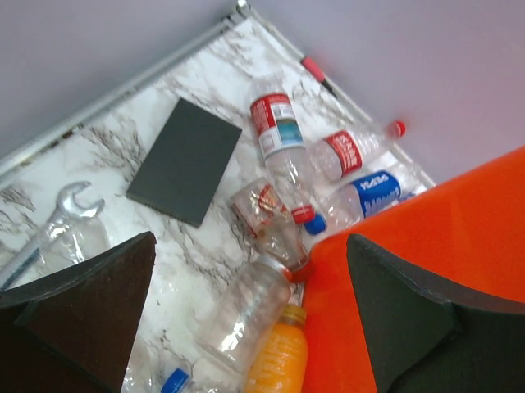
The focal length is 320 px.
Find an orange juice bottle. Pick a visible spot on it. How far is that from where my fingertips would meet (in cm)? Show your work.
Where the fingertips would meet: pixel (250, 241), depth ≈ 14.9 cm
Orange juice bottle: pixel (280, 366), depth ≈ 36.1 cm
Ahead = object depth - fingertip depth = 36.1 - 14.9 = 21.2 cm
Right of the fingertips ≈ 2.4 cm
Down from the fingertips ≈ 16.9 cm
Distance = sqrt(ahead^2 + right^2 + down^2) = sqrt(21.2^2 + 2.4^2 + 16.9^2) = 27.2 cm
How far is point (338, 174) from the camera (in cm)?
50.7
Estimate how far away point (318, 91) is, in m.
0.59
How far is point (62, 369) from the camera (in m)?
0.08
